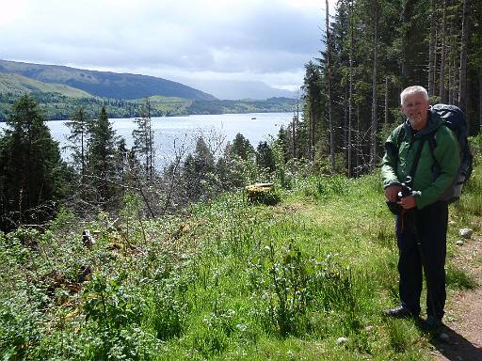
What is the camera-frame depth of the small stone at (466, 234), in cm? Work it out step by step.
Edges: (458, 233), (472, 233)
Actual span across the line of sight: about 24.6 cm
Span in the image = 472 - 458 = 14 px
Focal length: about 420 px
Depth = focal length * actual span / span in the image = 420 * 24.6 / 14 = 738.0 cm
